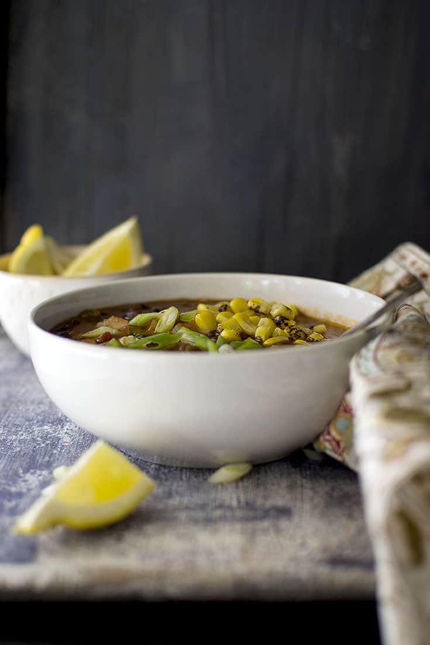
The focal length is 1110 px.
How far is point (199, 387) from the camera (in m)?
0.47
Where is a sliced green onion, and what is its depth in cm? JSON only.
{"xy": [156, 342], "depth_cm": 52.4}
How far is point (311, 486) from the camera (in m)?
0.49
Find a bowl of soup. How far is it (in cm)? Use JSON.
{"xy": [201, 363], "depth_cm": 46.9}
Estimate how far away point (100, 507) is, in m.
0.45
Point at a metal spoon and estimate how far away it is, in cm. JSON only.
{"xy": [385, 310], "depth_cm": 52.9}
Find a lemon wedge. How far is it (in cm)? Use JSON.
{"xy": [88, 493], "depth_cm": 45.2}
